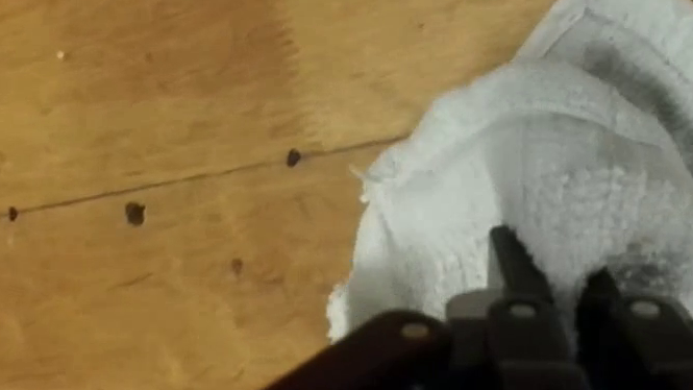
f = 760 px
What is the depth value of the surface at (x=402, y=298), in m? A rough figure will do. 0.19
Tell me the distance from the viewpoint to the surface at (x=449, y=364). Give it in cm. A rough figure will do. 12
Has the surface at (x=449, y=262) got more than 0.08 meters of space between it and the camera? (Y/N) Y
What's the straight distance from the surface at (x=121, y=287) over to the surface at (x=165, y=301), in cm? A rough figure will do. 2
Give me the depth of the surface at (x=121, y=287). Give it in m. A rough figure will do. 0.30
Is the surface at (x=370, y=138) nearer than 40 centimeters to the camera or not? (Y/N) Y
